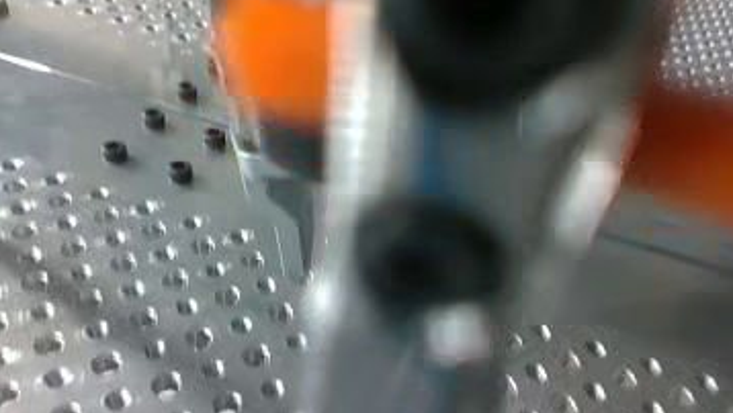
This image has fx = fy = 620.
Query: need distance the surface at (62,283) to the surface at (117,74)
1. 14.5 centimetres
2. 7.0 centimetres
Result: 1
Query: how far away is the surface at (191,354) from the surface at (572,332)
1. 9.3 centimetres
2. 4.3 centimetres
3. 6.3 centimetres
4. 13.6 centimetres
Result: 4
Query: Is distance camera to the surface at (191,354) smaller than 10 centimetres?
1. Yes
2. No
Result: 2
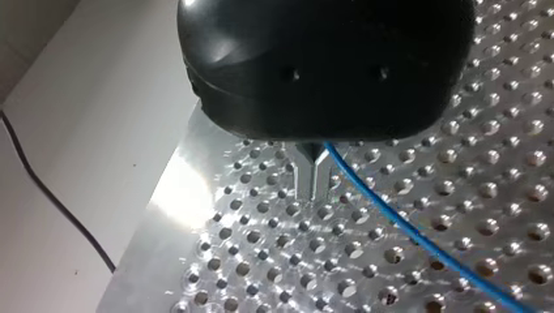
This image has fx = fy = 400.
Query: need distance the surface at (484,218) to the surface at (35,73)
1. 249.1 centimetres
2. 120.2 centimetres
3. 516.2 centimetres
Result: 1
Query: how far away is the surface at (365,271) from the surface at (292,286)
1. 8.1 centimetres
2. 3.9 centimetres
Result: 2
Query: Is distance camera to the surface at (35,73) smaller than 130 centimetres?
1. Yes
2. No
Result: 2
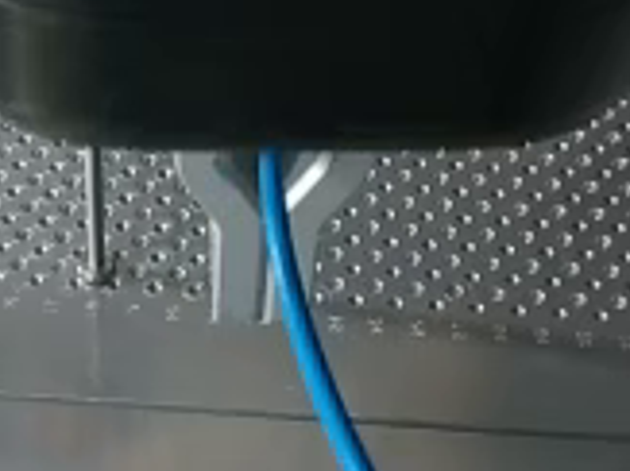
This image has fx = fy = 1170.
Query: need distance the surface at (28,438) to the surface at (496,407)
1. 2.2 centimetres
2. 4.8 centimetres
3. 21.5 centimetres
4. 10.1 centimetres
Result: 3
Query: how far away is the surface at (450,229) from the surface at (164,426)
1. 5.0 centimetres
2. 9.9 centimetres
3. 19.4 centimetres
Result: 3
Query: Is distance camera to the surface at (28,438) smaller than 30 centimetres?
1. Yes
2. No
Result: 2
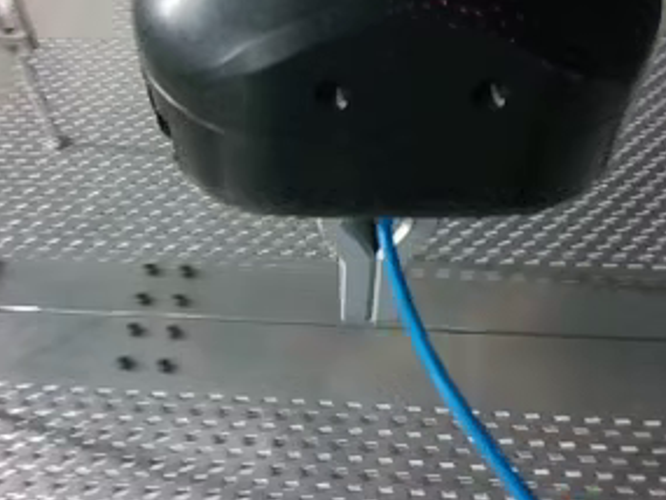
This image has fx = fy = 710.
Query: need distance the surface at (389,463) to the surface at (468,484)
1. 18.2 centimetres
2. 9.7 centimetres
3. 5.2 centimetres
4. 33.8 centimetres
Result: 3
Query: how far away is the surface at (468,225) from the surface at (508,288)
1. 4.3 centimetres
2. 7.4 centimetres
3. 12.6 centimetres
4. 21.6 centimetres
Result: 2
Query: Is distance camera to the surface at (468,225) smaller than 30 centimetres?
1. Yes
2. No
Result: 2
